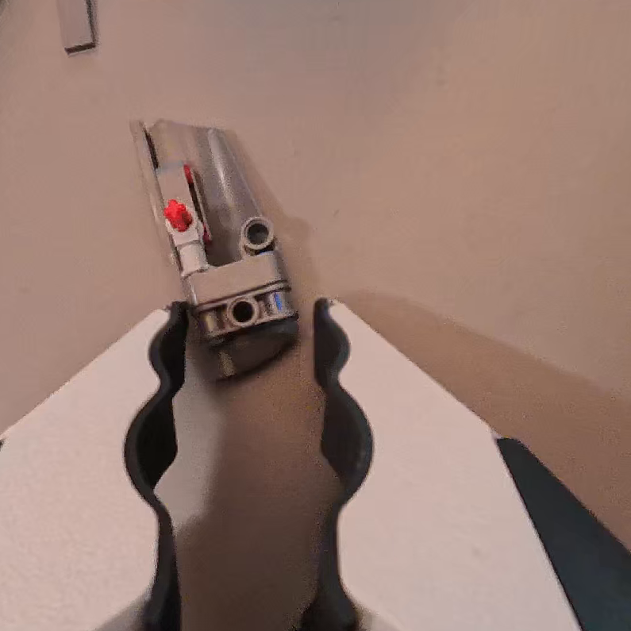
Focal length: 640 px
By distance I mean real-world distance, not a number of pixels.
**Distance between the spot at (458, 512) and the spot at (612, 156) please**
Around 11 cm, point to point.

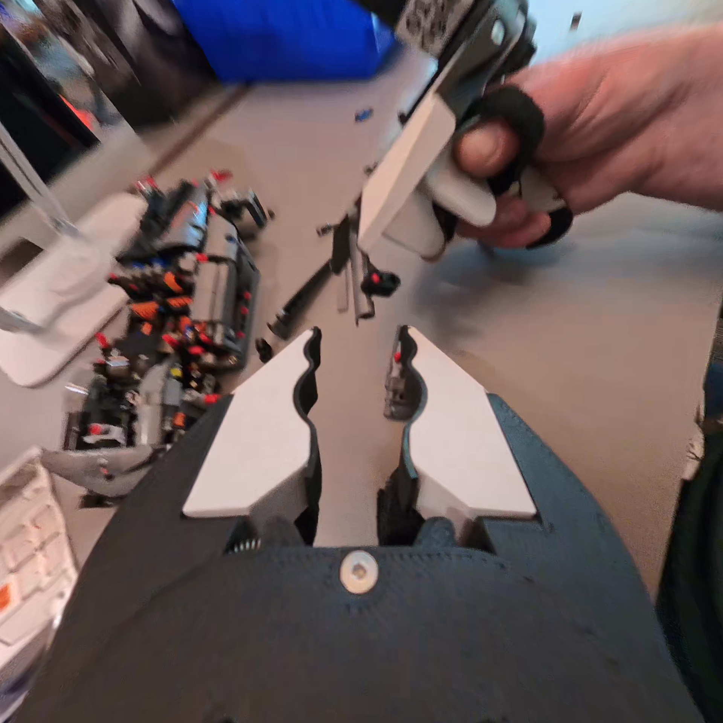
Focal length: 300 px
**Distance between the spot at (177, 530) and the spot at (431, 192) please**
Around 15 cm, point to point.

